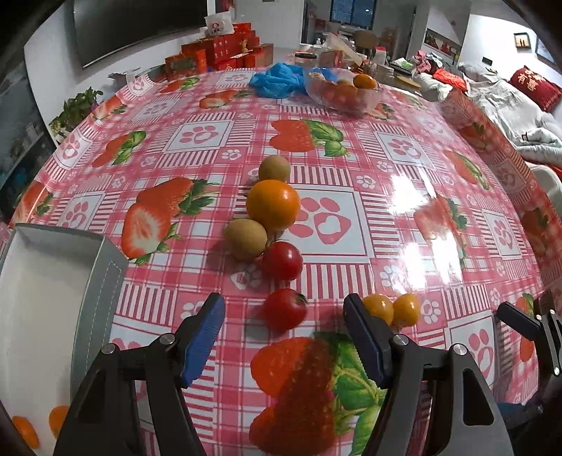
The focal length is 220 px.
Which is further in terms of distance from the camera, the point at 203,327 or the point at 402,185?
the point at 402,185

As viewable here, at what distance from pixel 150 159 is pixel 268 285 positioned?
19.6 cm

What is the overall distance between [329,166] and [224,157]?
103 millimetres

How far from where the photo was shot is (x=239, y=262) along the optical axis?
5.50 inches

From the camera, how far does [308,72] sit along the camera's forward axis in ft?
0.859

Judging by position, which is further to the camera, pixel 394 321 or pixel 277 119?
pixel 277 119

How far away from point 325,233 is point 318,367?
0.301 feet

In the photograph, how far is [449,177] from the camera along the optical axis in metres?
0.209

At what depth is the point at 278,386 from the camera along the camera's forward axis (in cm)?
10.0

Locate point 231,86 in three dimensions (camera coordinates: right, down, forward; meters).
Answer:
(-0.097, -0.291, 0.326)

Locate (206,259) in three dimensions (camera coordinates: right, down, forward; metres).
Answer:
(-0.052, 0.014, 0.139)

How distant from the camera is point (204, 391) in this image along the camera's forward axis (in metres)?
0.094

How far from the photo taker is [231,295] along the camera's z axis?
0.418 ft

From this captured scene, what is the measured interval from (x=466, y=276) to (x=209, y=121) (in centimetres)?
33.5

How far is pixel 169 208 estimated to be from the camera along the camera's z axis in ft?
0.530

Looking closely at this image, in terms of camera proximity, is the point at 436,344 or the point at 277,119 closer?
the point at 436,344

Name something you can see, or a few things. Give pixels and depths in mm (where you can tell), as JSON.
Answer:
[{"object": "white box", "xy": [38, 301]}, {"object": "blue bag", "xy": [277, 81], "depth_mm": 278}]

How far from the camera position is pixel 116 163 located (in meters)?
0.198
